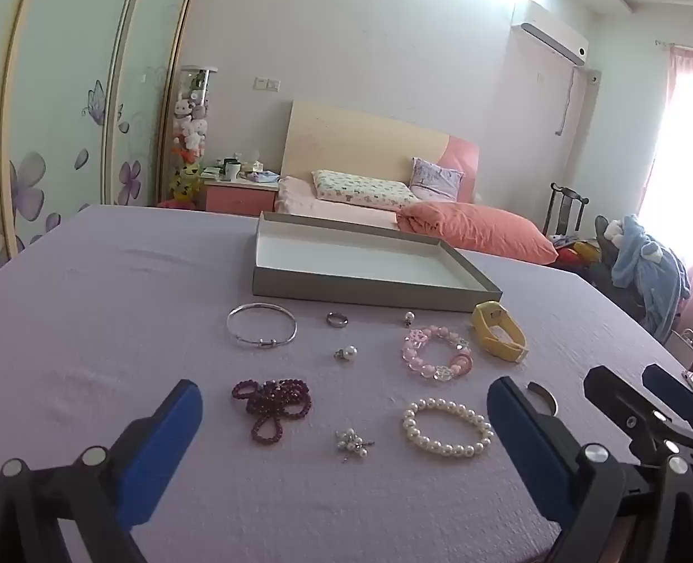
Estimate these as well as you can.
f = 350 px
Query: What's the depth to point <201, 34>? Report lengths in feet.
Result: The camera's distance to point <201, 34> comes out to 6 ft.
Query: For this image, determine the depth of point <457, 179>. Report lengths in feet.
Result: Point <457, 179> appears at a camera distance of 8 ft.
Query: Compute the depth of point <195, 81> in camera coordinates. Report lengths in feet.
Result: In camera coordinates, point <195, 81> has a depth of 6 ft.
